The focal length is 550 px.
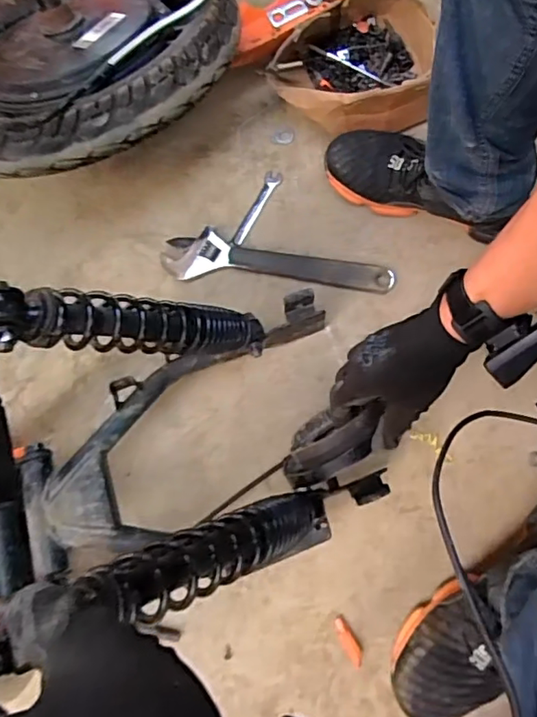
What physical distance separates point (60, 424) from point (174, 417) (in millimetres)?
137

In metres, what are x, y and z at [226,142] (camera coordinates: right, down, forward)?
(-0.054, -0.303, 0.735)

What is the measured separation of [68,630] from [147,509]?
491 millimetres

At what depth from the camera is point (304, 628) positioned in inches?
26.83

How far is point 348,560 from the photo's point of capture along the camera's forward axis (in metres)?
0.67

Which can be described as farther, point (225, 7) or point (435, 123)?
point (225, 7)

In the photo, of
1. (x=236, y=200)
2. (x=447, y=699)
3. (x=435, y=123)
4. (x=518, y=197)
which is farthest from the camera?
(x=236, y=200)

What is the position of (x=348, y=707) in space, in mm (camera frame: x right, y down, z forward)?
(98, 350, 664)

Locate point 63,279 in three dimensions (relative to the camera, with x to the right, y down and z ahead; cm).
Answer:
(-24.7, -11.5, 75.7)

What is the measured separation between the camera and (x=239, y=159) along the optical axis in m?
0.73

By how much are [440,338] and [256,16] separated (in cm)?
57.3

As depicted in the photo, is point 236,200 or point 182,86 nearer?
point 182,86

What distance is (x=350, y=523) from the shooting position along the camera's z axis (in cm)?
67.5

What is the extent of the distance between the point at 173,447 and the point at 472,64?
54.2 centimetres

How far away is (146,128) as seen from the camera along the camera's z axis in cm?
56.7

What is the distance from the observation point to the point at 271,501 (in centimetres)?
53.9

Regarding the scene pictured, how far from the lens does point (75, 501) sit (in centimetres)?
62.8

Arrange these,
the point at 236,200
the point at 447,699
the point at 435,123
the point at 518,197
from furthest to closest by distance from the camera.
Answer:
1. the point at 236,200
2. the point at 447,699
3. the point at 518,197
4. the point at 435,123

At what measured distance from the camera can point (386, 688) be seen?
0.66 m

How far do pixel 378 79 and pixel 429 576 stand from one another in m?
0.63

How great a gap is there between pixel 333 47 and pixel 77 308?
52.8 centimetres

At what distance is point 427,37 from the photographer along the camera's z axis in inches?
24.64

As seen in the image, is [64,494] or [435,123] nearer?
[435,123]
